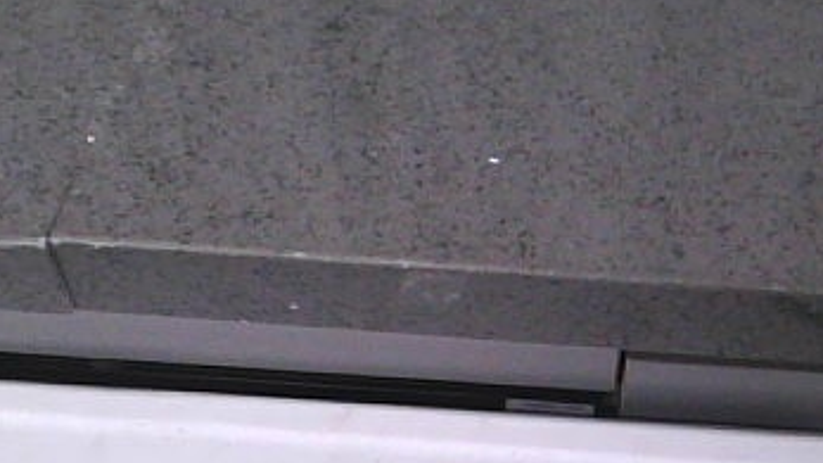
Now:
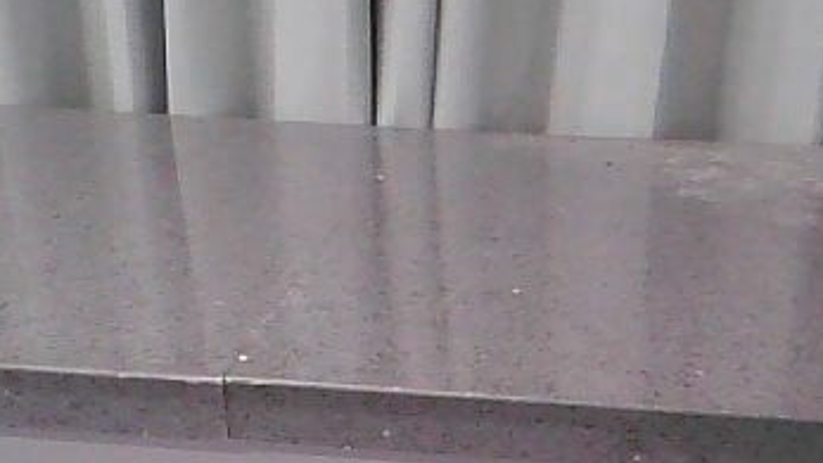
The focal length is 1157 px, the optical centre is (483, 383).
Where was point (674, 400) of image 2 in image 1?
[705, 261]
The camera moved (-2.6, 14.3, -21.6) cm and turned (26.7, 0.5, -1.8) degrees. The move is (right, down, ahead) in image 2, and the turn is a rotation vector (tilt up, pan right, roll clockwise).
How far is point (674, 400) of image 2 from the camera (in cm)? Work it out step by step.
In image 1: (705, 261)
Lens distortion: small
Without the rotation = (705, 261) rotated by (-26.7, -0.5, 1.8) degrees = (703, 827)
Parallax in y = 827 − 400 = 427 px
Pixels from centre = 827 − 383 = 444 px
Depth = (focal length × move down − pixels from centre × move ahead) / parallax = (1157 × 14.3 − 444 × (-21.6)) / 427 = (16545.1 − (-9590.4)) / 427 = 26135.5 / 427 = 61.2 cm
